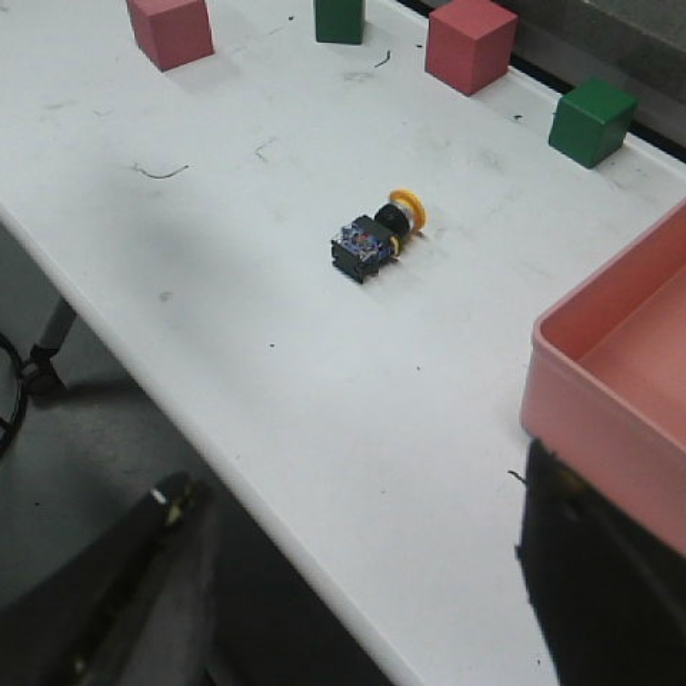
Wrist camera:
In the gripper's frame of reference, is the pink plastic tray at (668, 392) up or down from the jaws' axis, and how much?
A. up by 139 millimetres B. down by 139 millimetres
B
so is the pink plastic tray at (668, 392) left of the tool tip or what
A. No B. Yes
A
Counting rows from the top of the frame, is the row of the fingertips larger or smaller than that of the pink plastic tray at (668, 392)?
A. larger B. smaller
A
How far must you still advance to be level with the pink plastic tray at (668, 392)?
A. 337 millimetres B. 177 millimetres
A
